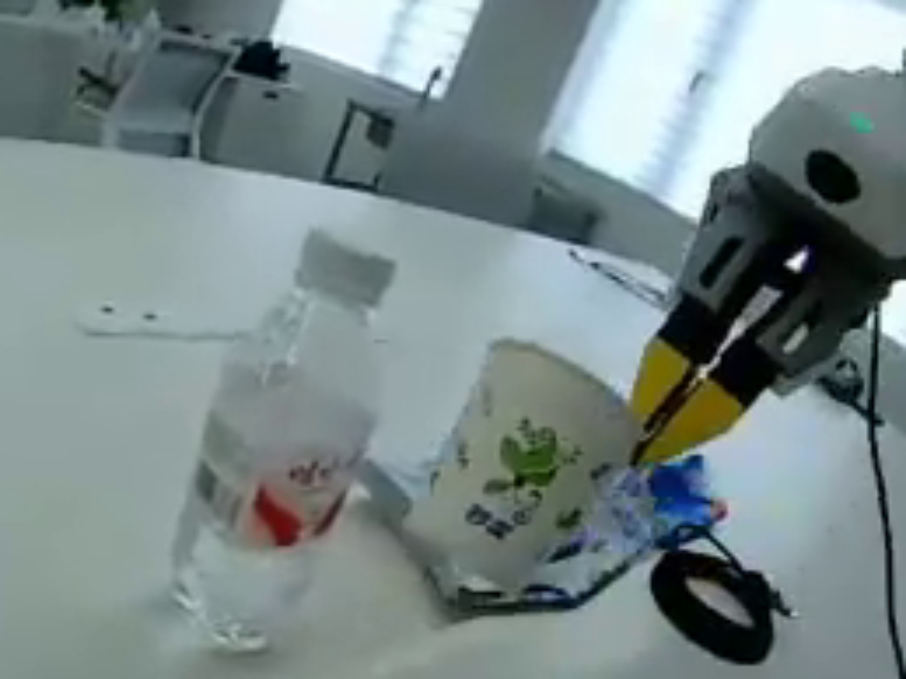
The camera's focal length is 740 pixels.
Q1. How wide do my fingers need to spread to hold the paper cup @ 540,432 in cm?
A1. 5.7

Q2. Can the hand, opened 2.4 cm, get around the bottle @ 292,407?
A2. No.

Q3. What's the span of the paper cup @ 540,432 along its longest direction in cm?
A3. 8.2

Q4. Tell me the distance from the camera to the bottle @ 292,407. In cm, please.
A4. 25.1

